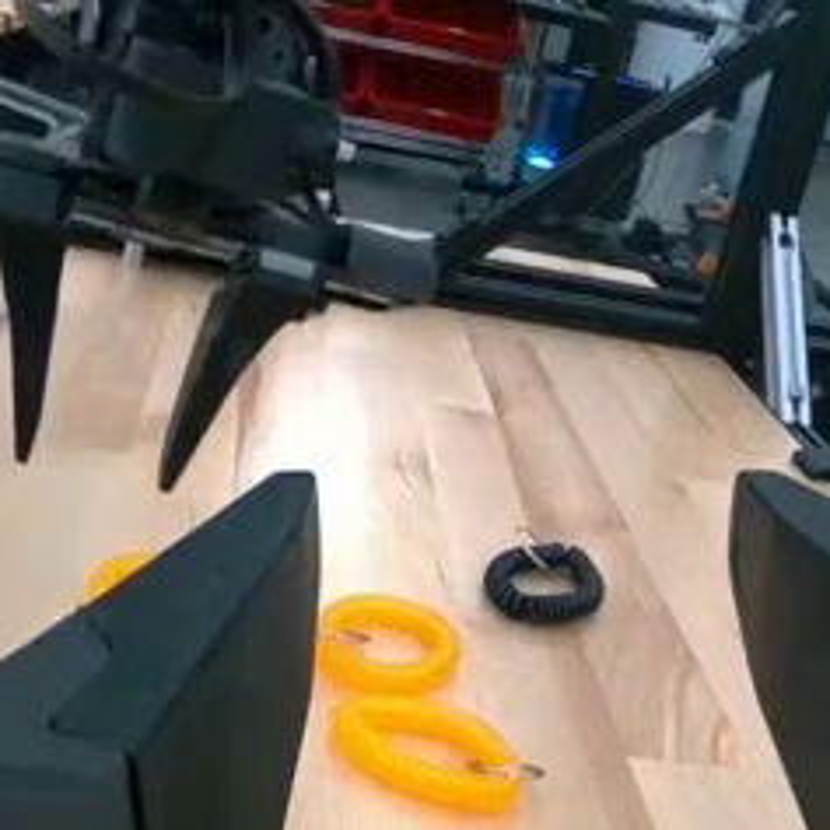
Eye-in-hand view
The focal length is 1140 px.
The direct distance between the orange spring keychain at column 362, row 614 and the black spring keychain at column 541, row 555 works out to 94 mm.
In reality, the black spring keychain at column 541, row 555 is 48 mm wide.
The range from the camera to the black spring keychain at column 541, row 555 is 480 mm.
